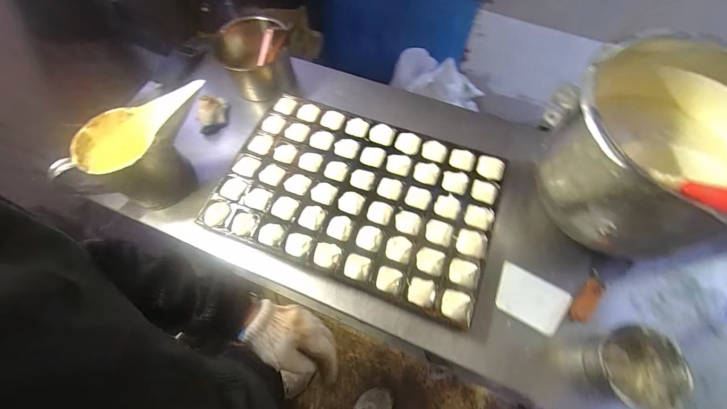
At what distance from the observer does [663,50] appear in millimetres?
525

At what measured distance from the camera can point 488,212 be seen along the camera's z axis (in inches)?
27.04

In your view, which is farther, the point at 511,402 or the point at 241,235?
the point at 511,402

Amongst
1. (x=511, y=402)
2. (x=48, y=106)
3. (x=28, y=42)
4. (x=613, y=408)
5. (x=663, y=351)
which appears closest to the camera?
(x=663, y=351)

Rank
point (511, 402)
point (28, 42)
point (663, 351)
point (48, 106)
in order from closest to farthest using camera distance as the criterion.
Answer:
point (663, 351)
point (511, 402)
point (28, 42)
point (48, 106)

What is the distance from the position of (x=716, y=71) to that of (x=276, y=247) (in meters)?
0.806

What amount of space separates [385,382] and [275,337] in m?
0.944

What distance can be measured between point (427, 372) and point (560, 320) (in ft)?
2.456

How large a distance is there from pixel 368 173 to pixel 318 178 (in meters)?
0.111

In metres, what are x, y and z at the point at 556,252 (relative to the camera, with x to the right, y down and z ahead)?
(0.409, 0.101, 0.698)

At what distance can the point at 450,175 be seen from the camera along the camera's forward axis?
73.2 centimetres

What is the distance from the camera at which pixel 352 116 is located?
0.794 m

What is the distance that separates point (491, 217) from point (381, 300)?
284 mm

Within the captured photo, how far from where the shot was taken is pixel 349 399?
3.934 feet

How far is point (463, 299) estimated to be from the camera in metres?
0.604

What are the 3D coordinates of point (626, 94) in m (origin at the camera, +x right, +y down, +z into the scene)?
(0.483, -0.202, 0.605)

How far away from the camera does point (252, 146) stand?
0.757m

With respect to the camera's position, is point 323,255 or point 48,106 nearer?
point 323,255

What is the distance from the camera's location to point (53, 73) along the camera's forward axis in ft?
5.532

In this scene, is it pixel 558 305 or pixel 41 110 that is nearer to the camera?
pixel 558 305

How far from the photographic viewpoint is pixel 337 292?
0.657 m

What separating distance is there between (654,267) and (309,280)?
69.7cm

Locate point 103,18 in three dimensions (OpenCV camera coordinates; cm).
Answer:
(-126.2, -90.3, 160.2)
